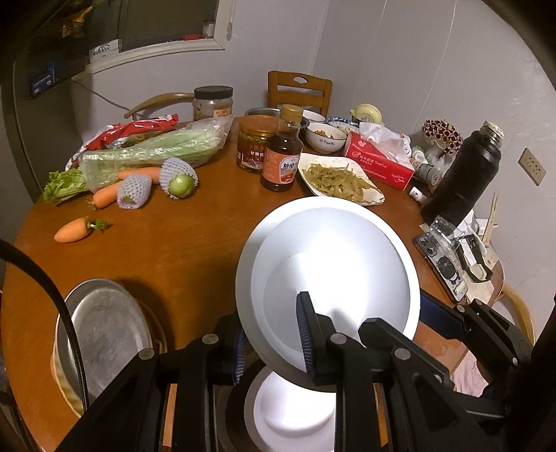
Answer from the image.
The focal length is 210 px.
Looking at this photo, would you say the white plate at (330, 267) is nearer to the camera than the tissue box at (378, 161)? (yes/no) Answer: yes
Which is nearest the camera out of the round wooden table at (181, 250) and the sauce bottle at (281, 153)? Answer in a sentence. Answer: Measured from the camera, the closer of the round wooden table at (181, 250) and the sauce bottle at (281, 153) is the round wooden table.
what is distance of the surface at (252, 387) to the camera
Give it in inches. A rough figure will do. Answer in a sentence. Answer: Along the camera's viewing axis, the surface at (252, 387) is 5 inches out.
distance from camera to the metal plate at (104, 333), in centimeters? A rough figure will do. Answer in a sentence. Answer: The distance between the lens and the metal plate at (104, 333) is 15 centimeters.
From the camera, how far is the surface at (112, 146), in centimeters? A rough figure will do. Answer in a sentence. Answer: Measured from the camera, the surface at (112, 146) is 29 centimeters away.
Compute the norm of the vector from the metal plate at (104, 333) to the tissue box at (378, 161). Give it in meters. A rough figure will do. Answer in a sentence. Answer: The real-world distance between the metal plate at (104, 333) and the tissue box at (378, 161) is approximately 0.58 meters.
